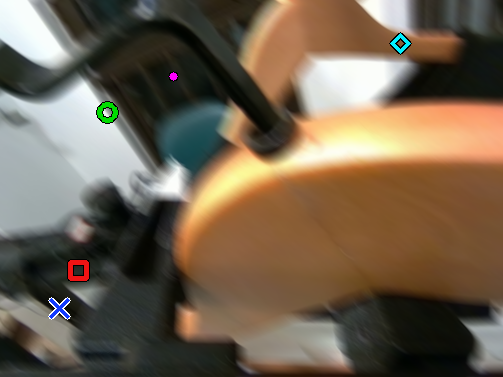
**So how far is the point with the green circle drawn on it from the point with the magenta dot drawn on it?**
Around 0.34 meters.

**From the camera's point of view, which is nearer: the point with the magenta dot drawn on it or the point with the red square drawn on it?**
The point with the red square drawn on it.

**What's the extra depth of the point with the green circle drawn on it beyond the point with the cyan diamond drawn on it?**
Around 1.23 meters.

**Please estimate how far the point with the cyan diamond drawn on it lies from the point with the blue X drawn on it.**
Around 1.60 meters.

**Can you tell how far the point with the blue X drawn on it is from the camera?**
Around 1.39 meters.

